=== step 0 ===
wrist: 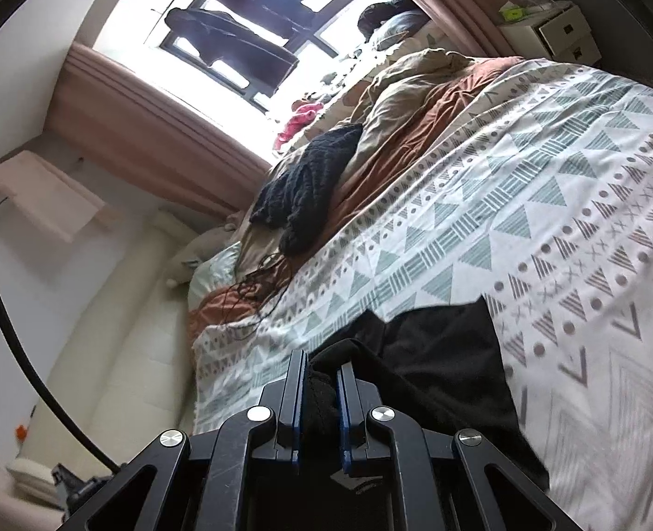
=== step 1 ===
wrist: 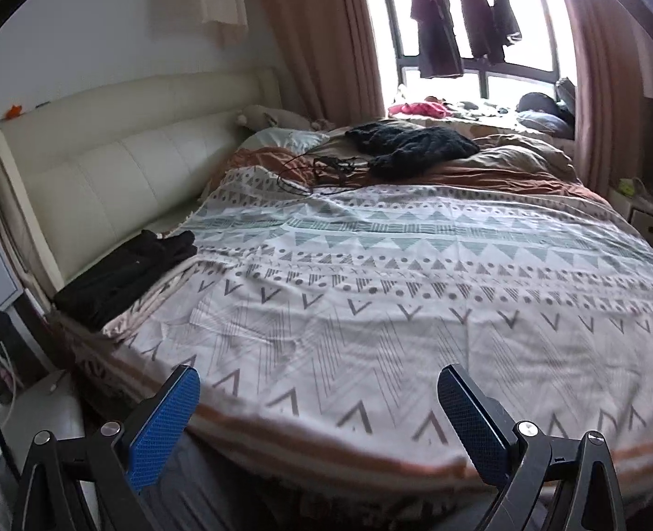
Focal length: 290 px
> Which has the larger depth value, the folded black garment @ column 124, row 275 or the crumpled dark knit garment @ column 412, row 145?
The crumpled dark knit garment
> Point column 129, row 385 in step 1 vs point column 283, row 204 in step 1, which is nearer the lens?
Point column 129, row 385 in step 1
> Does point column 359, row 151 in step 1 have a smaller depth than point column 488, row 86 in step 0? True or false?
False
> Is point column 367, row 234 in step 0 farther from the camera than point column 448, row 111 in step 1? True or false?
False
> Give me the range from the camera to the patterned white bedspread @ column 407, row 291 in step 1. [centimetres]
46.7 cm
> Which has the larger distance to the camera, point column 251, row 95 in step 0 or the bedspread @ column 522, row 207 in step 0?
Point column 251, row 95 in step 0
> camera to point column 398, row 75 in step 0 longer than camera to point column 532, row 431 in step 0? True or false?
True
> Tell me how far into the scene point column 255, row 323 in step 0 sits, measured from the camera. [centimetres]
95.4 cm
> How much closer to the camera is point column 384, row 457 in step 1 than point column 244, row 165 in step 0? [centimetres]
129.8 cm
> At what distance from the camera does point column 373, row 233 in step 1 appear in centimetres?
69.6 cm
